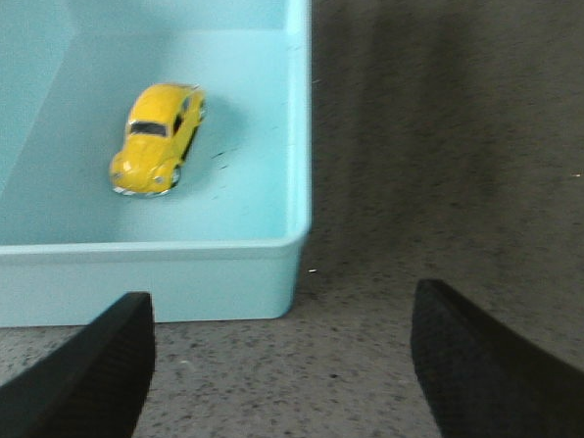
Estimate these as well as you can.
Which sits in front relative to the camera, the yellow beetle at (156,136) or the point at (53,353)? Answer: the point at (53,353)
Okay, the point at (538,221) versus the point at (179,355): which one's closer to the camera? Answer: the point at (179,355)
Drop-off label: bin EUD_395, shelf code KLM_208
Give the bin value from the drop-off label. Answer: EUD_395
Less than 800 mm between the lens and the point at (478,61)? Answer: yep
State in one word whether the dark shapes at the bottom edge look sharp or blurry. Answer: Blurry
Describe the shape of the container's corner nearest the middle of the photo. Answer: A rounded right angle
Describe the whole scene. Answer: A light blue, open-topped container sits on a dark, speckled surface, with a small yellow toy car inside it. Two dark, blurry gripper fingers reach in from the bottom of the view. The rest of the surface to the right is empty.
